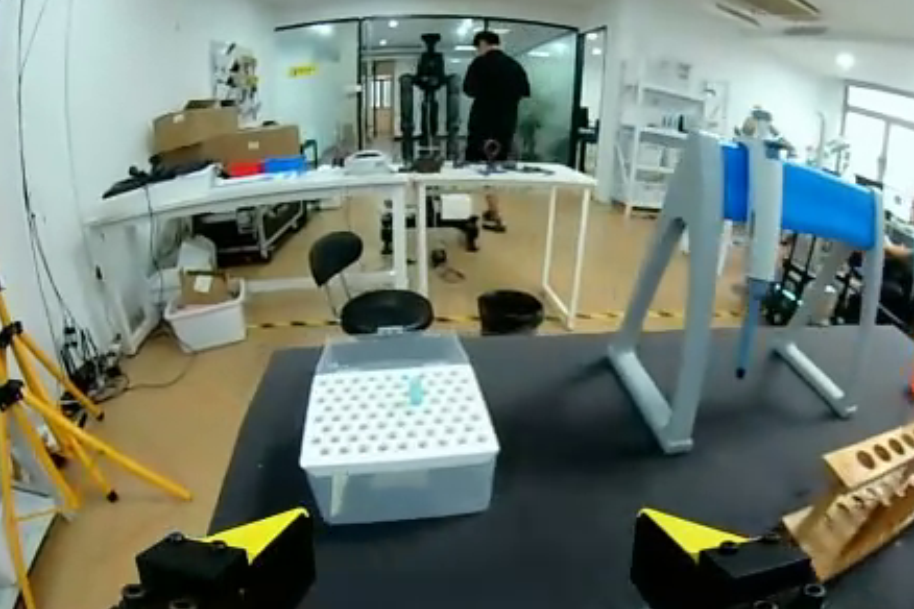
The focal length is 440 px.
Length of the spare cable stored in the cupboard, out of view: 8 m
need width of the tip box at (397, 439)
About 5.1in.

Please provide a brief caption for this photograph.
Robot gripper at a laboratory workbench

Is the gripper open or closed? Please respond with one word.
Open

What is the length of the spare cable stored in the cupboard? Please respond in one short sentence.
The spare cable is 8 m long.

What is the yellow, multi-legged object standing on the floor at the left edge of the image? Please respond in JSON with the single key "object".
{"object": "tripod"}

